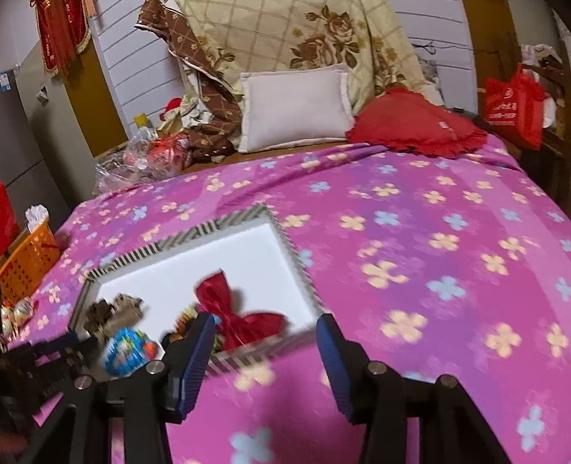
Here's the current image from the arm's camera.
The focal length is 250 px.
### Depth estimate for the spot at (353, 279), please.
around 27.4 centimetres

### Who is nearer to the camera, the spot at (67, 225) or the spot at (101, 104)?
the spot at (67, 225)

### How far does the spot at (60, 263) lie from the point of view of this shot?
around 47.3 centimetres

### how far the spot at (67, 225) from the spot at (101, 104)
around 81.2 centimetres

